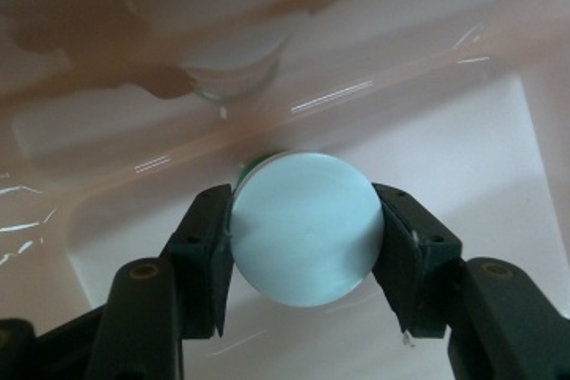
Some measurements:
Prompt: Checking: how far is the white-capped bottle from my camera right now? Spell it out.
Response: nine centimetres

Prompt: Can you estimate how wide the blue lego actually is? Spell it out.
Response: not in view

